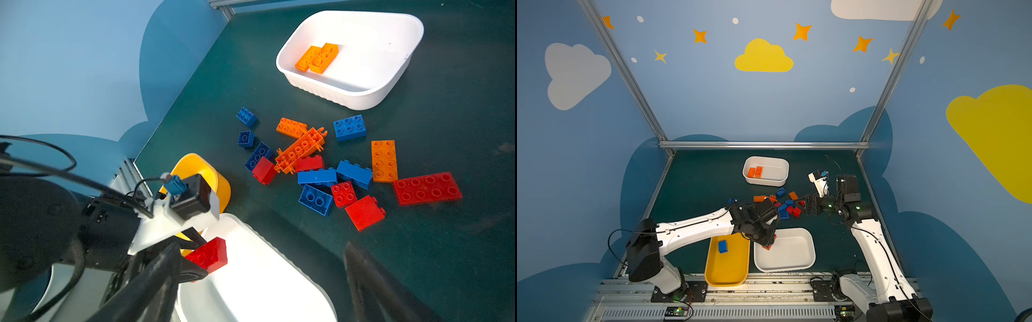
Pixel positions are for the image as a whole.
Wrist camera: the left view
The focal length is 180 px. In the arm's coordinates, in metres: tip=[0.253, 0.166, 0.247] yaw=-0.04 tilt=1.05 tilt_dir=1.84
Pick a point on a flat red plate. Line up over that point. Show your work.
Flat red plate: at (428, 188)
Spot straight below the gripper: (328, 253)
Error right in the image ~ 0.143 m
Error up in the image ~ 0.070 m
Image right, in the arm's axes = (cos(yaw), sin(yaw)) = (cos(-0.04), sin(-0.04)) = (0.999, -0.040)
Image up, in the arm's axes = (-sin(yaw), cos(yaw)) = (0.040, 0.999)
Move = error right * image right + error up * image up = 0.143 * (0.999, -0.040) + 0.070 * (0.040, 0.999) = (0.146, 0.064) m
Target = tip + move = (0.253, 0.166) + (0.146, 0.064) = (0.399, 0.230) m
Length of the move = sqrt(0.146**2 + 0.064**2) = 0.159 m
Lined up before the move (within 0.02 m)? 0.159 >= 0.02, so no
